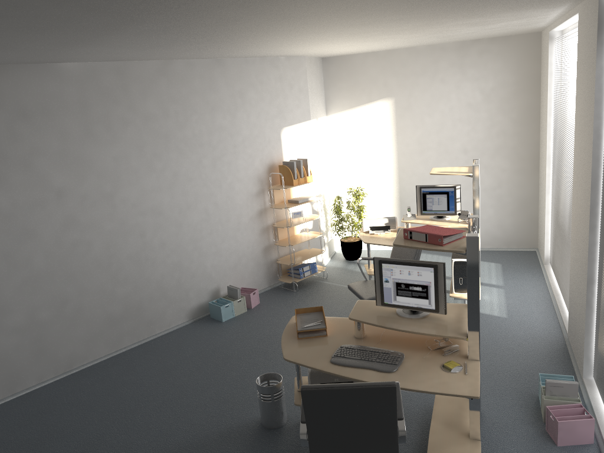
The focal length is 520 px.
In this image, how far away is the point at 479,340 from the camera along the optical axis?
334 centimetres

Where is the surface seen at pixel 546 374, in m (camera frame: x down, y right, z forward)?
(1.16, 1.92, 4.11)

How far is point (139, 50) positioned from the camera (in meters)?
4.49

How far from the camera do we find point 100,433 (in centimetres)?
423

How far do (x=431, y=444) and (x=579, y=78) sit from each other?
311cm

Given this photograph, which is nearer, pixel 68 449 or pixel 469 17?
pixel 68 449

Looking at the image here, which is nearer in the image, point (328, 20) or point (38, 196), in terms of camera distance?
point (328, 20)

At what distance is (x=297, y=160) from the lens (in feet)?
22.3

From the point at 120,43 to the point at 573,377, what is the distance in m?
4.29

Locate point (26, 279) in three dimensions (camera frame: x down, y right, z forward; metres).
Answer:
(0.49, -2.57, 4.89)

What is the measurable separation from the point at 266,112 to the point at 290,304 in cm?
246

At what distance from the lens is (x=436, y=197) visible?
621 centimetres

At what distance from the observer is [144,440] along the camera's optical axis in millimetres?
4081

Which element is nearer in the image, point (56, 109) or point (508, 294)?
point (56, 109)

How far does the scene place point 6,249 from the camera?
4.74 metres

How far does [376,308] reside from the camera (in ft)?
12.9

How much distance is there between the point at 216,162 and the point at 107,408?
2.96m

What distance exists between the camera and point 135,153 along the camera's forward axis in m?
5.51

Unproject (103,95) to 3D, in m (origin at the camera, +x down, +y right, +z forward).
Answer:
(-1.30, -1.98, 5.21)

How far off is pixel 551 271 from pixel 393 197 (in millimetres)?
2477

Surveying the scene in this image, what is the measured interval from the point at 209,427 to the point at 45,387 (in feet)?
6.39

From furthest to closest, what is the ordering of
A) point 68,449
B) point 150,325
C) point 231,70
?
point 231,70, point 150,325, point 68,449

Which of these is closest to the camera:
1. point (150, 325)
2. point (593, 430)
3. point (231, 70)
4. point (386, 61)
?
point (593, 430)
